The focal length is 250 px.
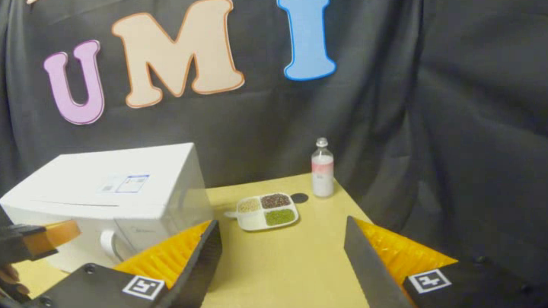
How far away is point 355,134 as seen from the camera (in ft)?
2.494

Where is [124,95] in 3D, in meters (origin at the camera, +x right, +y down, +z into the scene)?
(-0.448, -0.182, 0.606)

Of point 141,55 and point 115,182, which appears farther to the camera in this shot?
point 141,55

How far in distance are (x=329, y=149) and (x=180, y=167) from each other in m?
0.490

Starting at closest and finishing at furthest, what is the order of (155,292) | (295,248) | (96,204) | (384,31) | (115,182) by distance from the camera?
(155,292) → (96,204) → (115,182) → (295,248) → (384,31)

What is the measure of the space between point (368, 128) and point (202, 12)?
0.650 metres

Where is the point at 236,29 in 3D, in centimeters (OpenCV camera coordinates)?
(-10.4, -37.5, 56.7)

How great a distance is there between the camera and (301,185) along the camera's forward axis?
724 mm

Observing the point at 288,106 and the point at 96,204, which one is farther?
the point at 288,106

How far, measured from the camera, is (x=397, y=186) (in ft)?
2.786

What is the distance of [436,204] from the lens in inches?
29.35

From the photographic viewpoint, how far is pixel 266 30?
0.580m

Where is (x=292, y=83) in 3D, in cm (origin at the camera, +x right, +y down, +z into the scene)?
(5.3, -22.6, 66.2)

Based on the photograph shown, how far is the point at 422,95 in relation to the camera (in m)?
0.688

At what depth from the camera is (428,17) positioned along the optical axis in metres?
0.567

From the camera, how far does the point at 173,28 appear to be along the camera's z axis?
1.772ft

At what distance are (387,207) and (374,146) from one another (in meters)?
0.315

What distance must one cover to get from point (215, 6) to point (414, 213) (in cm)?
109.3

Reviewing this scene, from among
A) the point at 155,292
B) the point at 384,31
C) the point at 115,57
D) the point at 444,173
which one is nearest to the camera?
the point at 155,292

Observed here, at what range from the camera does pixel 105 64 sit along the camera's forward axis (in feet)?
1.818

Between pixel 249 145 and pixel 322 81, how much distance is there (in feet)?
1.003

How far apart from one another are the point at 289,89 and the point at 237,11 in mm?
295

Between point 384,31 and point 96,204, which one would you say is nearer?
point 96,204
